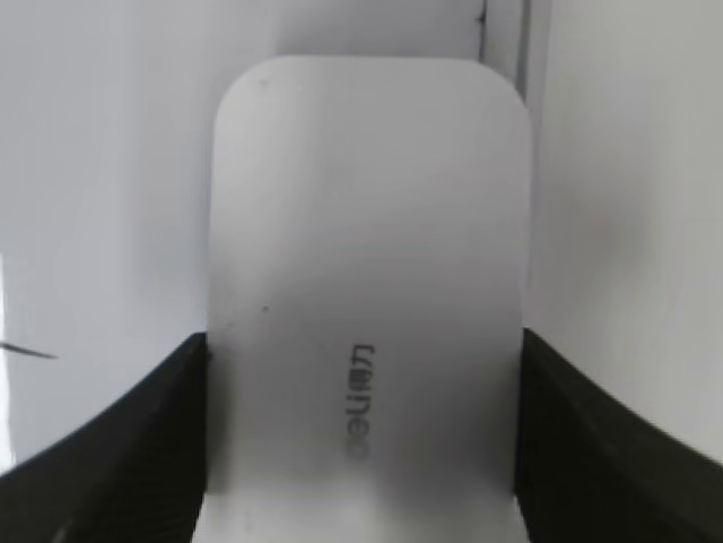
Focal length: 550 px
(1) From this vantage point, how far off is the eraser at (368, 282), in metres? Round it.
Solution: Roughly 0.10 meters
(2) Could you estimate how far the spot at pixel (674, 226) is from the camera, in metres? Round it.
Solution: Roughly 0.17 meters
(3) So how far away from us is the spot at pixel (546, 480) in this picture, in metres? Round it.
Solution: Roughly 0.09 meters
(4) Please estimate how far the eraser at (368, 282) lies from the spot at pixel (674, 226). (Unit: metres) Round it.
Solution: Roughly 0.11 meters
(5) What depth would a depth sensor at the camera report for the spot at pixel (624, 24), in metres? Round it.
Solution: Roughly 0.16 meters
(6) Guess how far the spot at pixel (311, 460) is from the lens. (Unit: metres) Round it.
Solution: Roughly 0.10 meters
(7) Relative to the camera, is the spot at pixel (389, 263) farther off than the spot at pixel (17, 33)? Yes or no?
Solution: No
